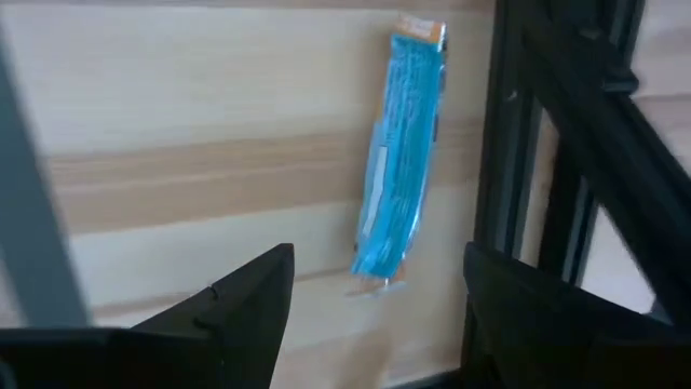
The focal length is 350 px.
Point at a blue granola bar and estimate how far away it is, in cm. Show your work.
Pixel: (402, 151)
Opposite edges: (369, 153), (429, 164)
Size in pixels = sqrt((429 - 369)^2 + (164 - 153)^2) = 61 px
True size ≈ 3.1 cm
Depth = focal length * true size / size in pixels = 350 * 3.1 / 61 = 17.8 cm
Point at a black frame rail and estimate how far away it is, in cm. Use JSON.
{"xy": [507, 162], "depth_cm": 19.3}
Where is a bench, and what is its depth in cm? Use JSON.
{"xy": [216, 129], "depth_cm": 15.5}
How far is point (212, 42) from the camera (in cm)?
14.4
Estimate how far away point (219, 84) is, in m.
0.15
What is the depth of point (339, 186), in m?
0.18
